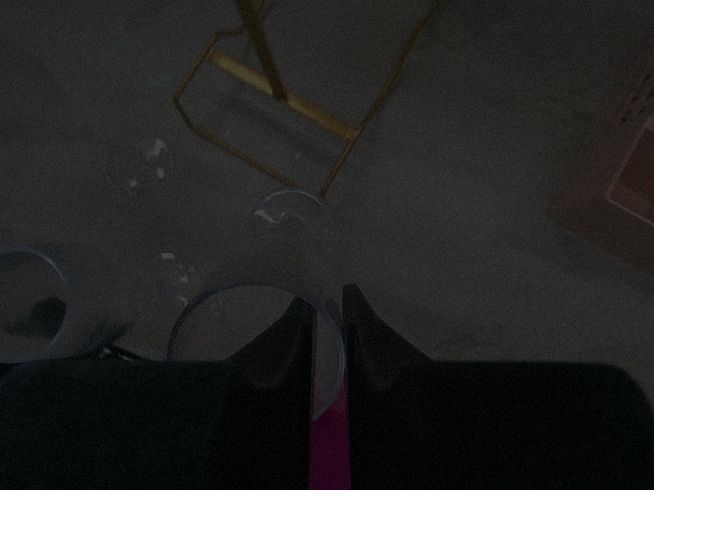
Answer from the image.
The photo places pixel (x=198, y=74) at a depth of 0.39 m.
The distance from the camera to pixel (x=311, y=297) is 0.13 m.
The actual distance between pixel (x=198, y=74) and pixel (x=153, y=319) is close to 0.24 m.
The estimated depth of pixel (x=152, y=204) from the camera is 0.38 m.
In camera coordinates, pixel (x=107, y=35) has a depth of 0.39 m.
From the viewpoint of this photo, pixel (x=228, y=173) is 0.38 m away.
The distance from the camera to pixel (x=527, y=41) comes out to 0.38 m.
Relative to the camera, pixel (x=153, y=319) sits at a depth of 0.37 m.
